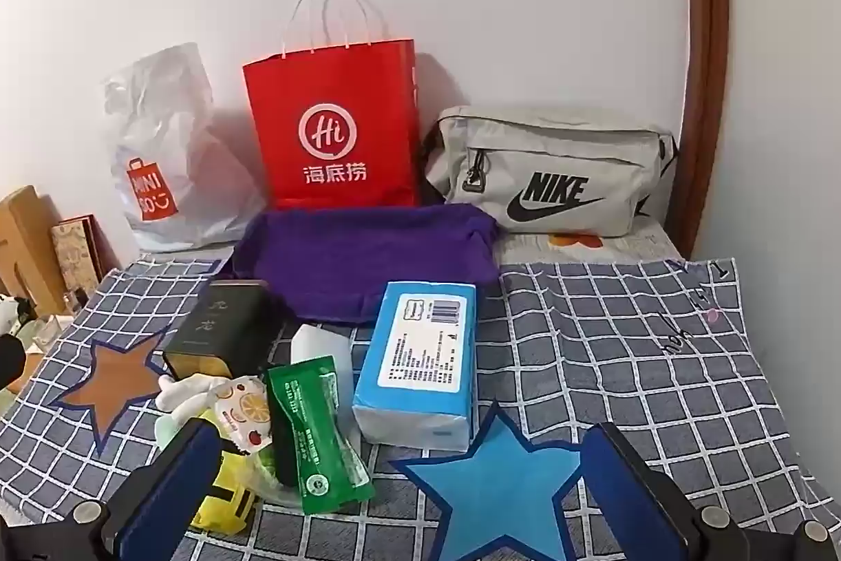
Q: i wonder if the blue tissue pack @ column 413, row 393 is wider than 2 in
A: Yes
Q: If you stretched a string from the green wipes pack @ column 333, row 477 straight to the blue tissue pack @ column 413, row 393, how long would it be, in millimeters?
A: 89 mm
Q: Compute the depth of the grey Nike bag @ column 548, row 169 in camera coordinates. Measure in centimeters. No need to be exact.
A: 54 cm
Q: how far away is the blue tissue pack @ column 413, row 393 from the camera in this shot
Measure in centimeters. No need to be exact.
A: 32 cm
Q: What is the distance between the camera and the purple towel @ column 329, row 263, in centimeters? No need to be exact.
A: 57 cm
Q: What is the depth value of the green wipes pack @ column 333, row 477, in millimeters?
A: 295 mm
